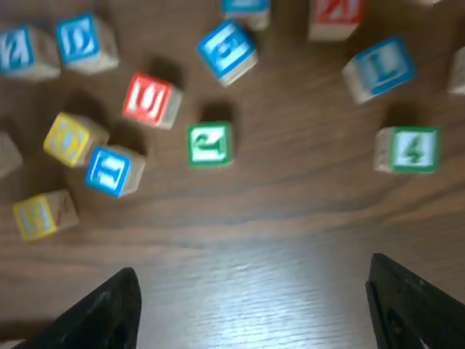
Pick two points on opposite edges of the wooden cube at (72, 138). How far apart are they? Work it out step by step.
Actual span: about 3.3 cm
Endpoints: (53, 126), (91, 150)
Apparent span = sqrt((91 - 53)^2 + (150 - 126)^2) = 45 px
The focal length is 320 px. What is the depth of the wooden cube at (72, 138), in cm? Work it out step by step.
Distance from the camera = focal length * actual span / apparent span = 320 * 3.3 / 45 = 23.5 cm
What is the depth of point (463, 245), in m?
0.239
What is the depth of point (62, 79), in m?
0.264
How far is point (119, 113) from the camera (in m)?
0.261
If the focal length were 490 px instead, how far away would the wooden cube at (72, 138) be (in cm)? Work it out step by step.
Distance from the camera = focal length * actual span / apparent span = 490 * 3.3 / 45 = 35.9 cm
